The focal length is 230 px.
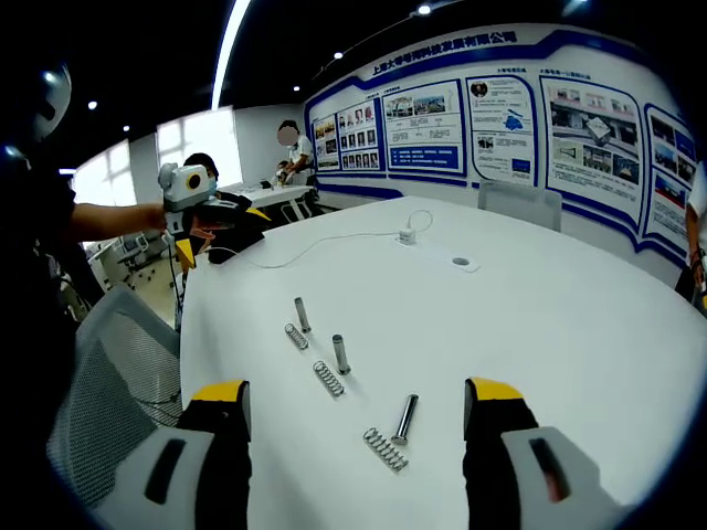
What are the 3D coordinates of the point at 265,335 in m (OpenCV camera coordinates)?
(-0.146, 0.099, 0.341)

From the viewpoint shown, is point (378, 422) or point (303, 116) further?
point (303, 116)

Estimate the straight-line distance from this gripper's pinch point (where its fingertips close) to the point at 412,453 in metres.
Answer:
0.13

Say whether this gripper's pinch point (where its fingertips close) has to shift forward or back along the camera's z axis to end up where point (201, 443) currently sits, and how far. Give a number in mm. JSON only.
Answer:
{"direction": "back", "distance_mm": 75}

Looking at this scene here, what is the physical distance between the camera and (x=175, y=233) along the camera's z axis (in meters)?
0.25

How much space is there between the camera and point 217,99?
8.654 ft

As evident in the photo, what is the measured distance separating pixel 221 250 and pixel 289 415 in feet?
1.97

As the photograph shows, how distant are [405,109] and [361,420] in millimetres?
2972

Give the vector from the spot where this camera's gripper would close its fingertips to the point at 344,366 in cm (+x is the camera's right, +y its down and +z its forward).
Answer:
(-2.0, 5.0, 13.7)

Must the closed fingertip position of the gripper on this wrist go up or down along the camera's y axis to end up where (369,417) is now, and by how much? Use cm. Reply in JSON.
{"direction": "down", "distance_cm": 9.1}

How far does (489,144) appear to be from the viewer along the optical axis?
1.66 metres

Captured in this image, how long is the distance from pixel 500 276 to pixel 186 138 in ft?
16.76

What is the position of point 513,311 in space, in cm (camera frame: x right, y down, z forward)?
(26.4, 6.6, 32.8)

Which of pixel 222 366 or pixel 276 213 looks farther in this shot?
pixel 276 213

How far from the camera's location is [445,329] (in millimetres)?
319

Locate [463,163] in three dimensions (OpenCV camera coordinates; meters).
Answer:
(1.075, -1.108, 2.005)

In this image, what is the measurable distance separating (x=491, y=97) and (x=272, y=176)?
13.759 ft

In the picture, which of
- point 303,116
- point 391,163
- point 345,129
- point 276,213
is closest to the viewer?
point 276,213

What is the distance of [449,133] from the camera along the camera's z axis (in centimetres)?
195.7

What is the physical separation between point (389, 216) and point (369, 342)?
0.68 meters

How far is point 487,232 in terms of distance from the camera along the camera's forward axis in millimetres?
676

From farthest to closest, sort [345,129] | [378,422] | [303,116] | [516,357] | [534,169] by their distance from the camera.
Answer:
1. [303,116]
2. [345,129]
3. [534,169]
4. [516,357]
5. [378,422]

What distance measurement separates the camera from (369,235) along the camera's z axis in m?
0.71

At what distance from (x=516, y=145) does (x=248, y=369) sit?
2297mm

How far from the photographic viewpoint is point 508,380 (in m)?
0.22

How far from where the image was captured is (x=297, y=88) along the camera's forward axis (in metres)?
3.33

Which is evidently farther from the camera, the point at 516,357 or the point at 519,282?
the point at 519,282
